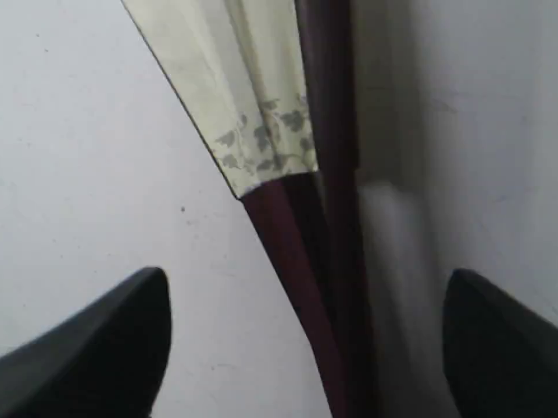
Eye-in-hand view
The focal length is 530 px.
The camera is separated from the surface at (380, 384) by 7.0 inches.
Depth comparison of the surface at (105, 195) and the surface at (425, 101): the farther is the surface at (105, 195).
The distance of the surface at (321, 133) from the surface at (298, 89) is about 0.9 inches.
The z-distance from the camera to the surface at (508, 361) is 3.4 inches.
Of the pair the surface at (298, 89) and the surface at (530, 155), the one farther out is the surface at (298, 89).
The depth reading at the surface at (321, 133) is 5.8 inches.
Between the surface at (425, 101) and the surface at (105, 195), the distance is 5.8 inches.
